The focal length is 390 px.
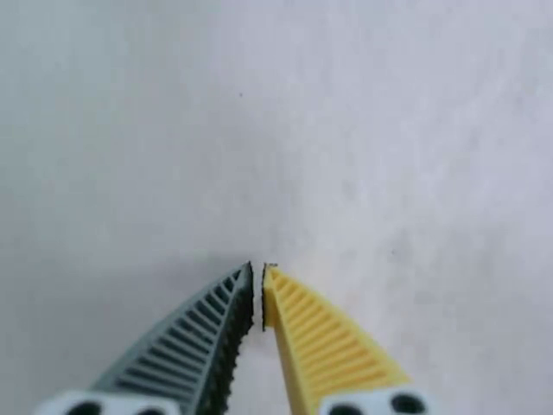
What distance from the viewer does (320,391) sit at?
0.079 m

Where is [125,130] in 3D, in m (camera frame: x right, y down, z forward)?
(-0.051, -0.025, 0.140)

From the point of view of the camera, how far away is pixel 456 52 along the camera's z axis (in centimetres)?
12.6

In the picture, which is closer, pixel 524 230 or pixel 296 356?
pixel 296 356

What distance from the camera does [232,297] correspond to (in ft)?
0.354

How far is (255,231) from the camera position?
14.0 centimetres

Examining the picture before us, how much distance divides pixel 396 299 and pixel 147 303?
0.092 meters

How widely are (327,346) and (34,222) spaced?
0.119 metres

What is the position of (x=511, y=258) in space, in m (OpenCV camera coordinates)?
(0.083, 0.019, 0.134)

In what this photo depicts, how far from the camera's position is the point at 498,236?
5.26 inches

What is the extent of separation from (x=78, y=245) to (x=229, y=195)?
61 mm

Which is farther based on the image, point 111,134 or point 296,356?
point 111,134

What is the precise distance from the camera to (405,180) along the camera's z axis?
133 mm

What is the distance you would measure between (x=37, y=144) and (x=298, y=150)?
9.4cm

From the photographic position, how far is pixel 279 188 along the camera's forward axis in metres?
0.137

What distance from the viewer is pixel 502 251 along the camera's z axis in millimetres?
134

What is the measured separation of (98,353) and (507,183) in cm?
16.2

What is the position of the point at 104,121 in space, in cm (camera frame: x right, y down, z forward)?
(-5.8, -2.9, 14.0)

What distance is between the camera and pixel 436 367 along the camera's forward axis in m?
0.142

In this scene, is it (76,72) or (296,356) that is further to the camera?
(76,72)
